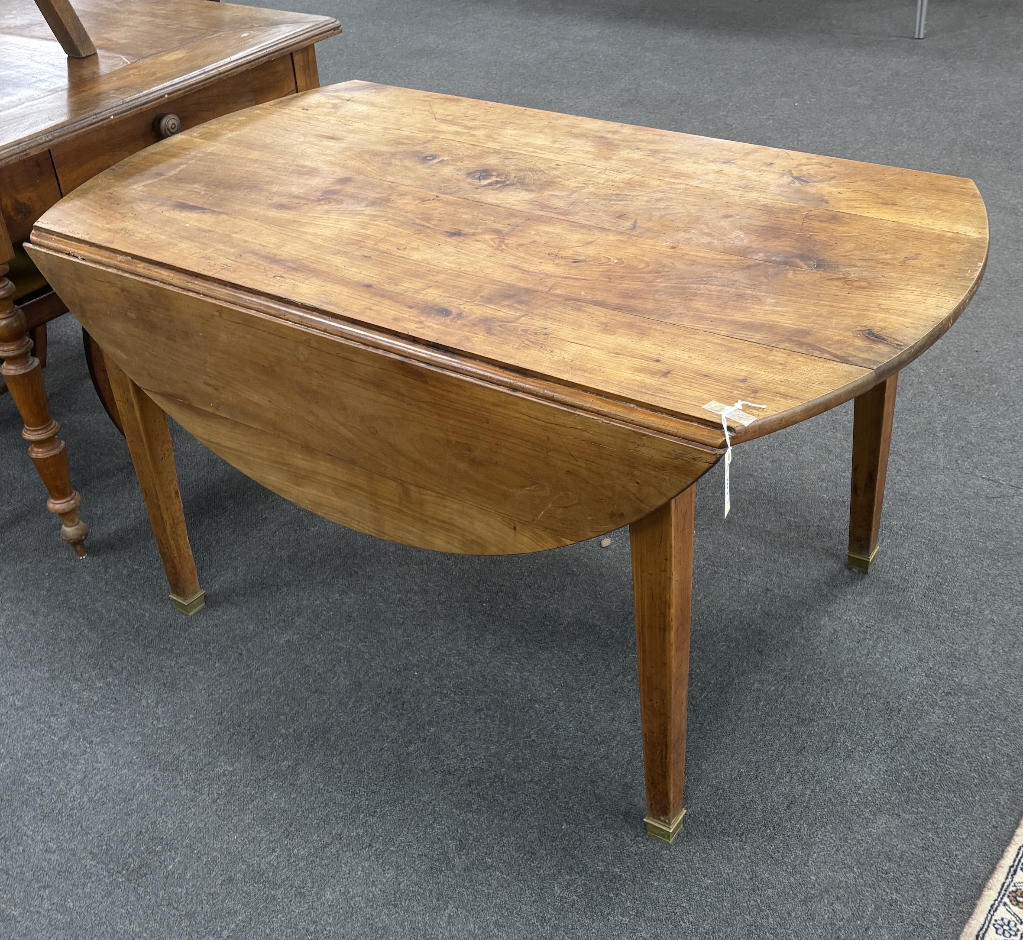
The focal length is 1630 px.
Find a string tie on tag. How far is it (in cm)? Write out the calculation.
Pixel: (728, 448)
Edges: (724, 517), (736, 401)
Size in the image = sqrt((736 - 724)^2 + (517 - 401)^2) = 117 px
Actual size ≈ 15.4 cm
Depth = focal length * actual size / size in the image = 1630 * 15.4 / 117 = 214.5 cm
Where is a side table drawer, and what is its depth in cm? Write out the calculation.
Pixel: (186, 108)
Edges: (55, 167), (292, 69)
Size in the image = sqrt((292 - 55)^2 + (167 - 69)^2) = 256 px
Actual size ≈ 48.7 cm
Depth = focal length * actual size / size in the image = 1630 * 48.7 / 256 = 310.1 cm
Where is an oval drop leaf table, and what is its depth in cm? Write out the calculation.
Pixel: (502, 325)
Edges: (51, 282), (917, 354)
Size in the image = sqrt((917 - 51)^2 + (354 - 282)^2) = 869 px
Actual size ≈ 135.6 cm
Depth = focal length * actual size / size in the image = 1630 * 135.6 / 869 = 254.3 cm
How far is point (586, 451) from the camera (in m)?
2.273
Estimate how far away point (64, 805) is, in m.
2.766
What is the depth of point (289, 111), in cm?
312.9
